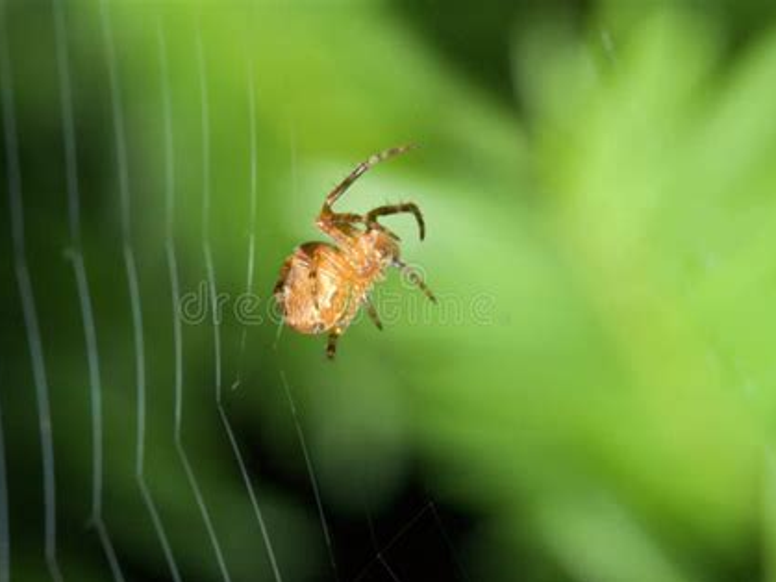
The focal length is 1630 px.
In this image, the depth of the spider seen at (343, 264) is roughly 10.3 centimetres.
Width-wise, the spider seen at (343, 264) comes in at 0.8 centimetres.
